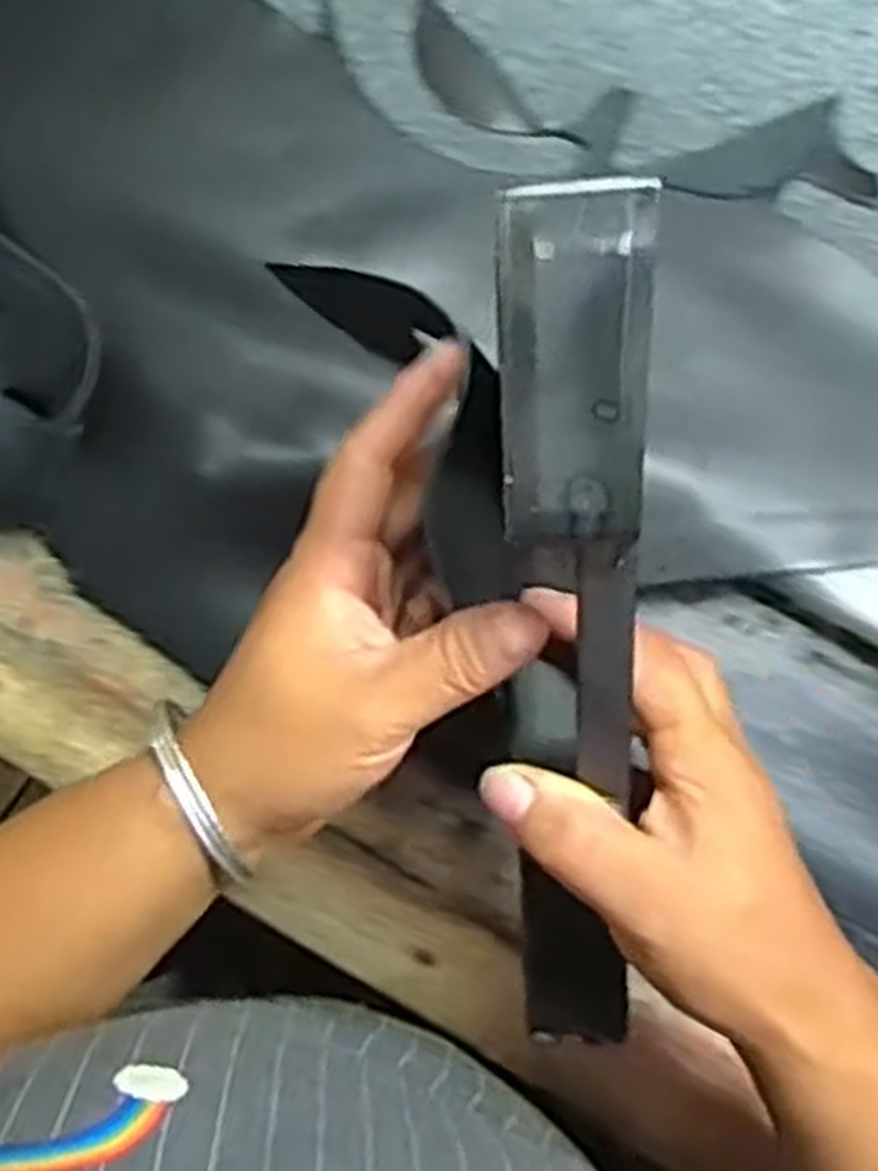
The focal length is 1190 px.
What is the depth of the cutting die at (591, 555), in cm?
31.4
